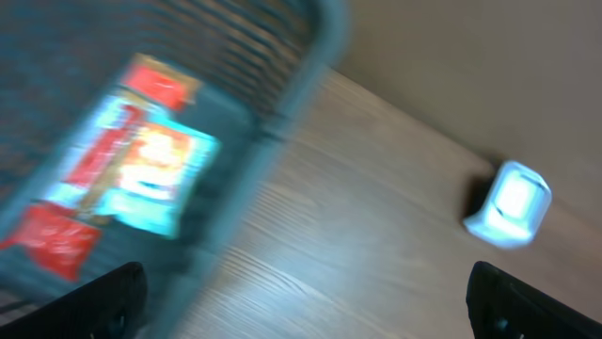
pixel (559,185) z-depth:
59.5 cm
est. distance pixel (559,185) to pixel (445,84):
32.5 cm
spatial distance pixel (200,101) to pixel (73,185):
20.4 cm
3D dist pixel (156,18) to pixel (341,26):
27.3 cm
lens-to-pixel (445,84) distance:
51.9 cm
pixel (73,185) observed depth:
36.9 cm
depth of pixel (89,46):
37.0 cm
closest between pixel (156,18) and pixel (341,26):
pixel (341,26)
